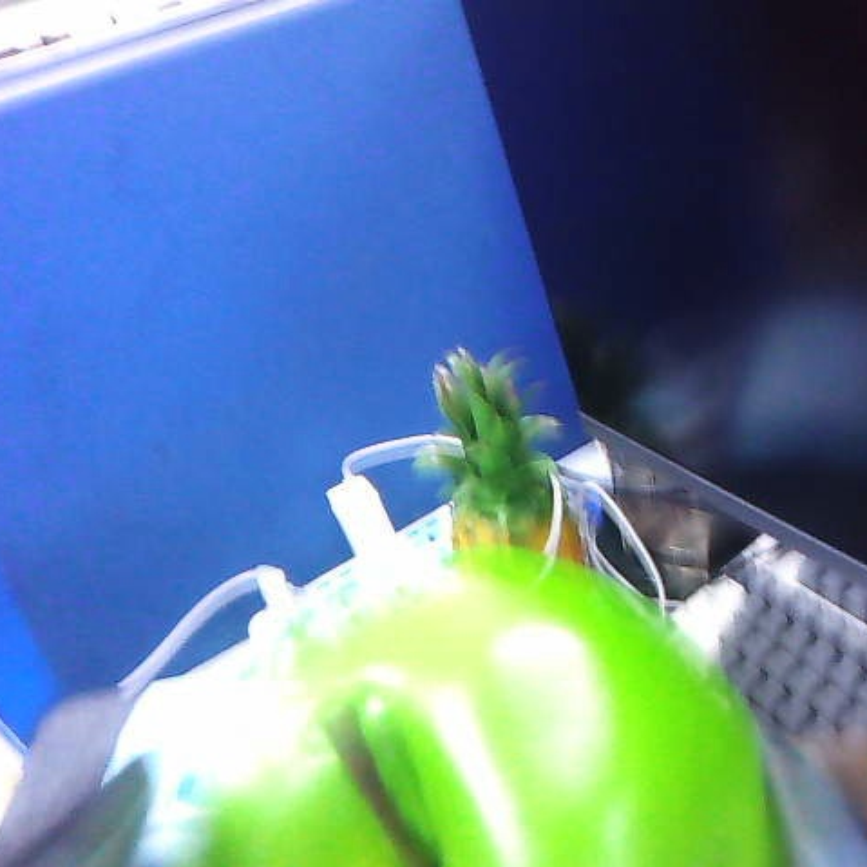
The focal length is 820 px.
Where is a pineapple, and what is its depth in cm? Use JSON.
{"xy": [500, 478], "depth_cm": 54.7}
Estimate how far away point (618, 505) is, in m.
0.584
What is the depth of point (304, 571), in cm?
67.4
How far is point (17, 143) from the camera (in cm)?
47.0
